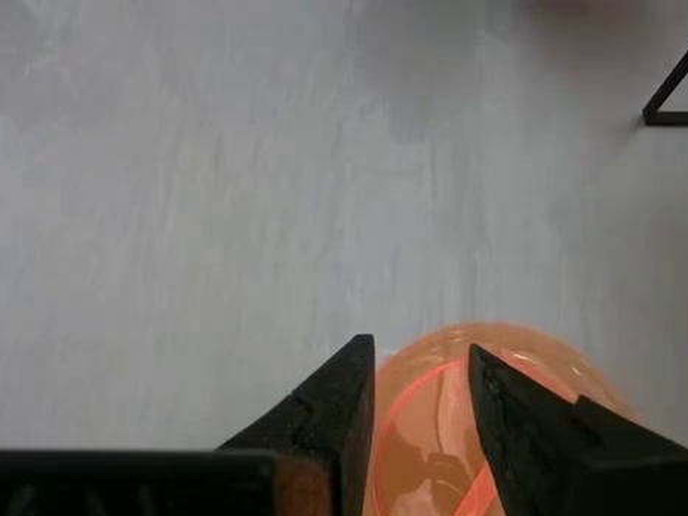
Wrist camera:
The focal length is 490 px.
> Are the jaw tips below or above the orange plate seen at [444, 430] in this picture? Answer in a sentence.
The jaw tips appear above the orange plate seen at [444, 430] in the picture.
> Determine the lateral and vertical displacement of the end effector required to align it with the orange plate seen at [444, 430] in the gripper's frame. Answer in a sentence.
Go 2.9 centimeters right and 11.4 centimeters down.
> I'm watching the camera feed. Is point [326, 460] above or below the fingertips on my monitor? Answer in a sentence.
Point [326, 460] appears below the fingertips in the image.
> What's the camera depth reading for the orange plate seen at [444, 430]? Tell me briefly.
Looks like 25.5 centimeters.
